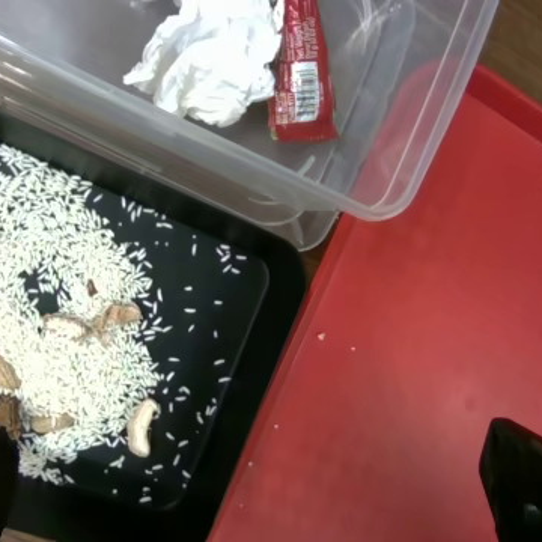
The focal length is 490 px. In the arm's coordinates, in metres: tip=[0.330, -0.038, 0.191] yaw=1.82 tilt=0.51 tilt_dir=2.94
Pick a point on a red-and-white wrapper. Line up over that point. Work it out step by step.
Red-and-white wrapper: at (303, 100)
Going straight down, the gripper lands at: (165, 330)
Gap right in the picture ≈ 0.074 m
Gap up in the picture ≈ 0.134 m
Picture right, in the arm's axes = (cos(yaw), sin(yaw)) = (cos(1.82), sin(1.82)) = (-0.247, 0.969)
Picture up, in the arm's axes = (-sin(yaw), cos(yaw)) = (-0.969, -0.247)
Move = gap right · picture right + gap up · picture up = 0.074 · (-0.247, 0.969) + 0.134 · (-0.969, -0.247) = (-0.148, 0.039) m
Goal = tip + move = (0.330, -0.038) + (-0.148, 0.039) = (0.182, 0.001) m
Distance to move = √((-0.148)² + 0.039²) = 0.153 m
Lined up already (within 0.02 m)? 0.153 ≥ 0.02, so no
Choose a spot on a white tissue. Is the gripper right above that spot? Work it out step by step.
White tissue: at (204, 70)
Going straight down, the gripper lands at: (165, 330)
Gap right in the picture ≈ 0.016 m
Gap up in the picture ≈ 0.143 m
Picture right, in the arm's axes = (cos(yaw), sin(yaw)) = (cos(1.82), sin(1.82)) = (-0.247, 0.969)
Picture up, in the arm's axes = (-sin(yaw), cos(yaw)) = (-0.969, -0.247)
Move = gap right · picture right + gap up · picture up = 0.016 · (-0.247, 0.969) + 0.143 · (-0.969, -0.247) = (-0.143, -0.020) m
Goal = tip + move = (0.330, -0.038) + (-0.143, -0.020) = (0.187, -0.058) m
Distance to move = √((-0.143)² + (-0.020)²) = 0.144 m
Lined up (within 0.02 m)? 0.144 ≥ 0.02, so no
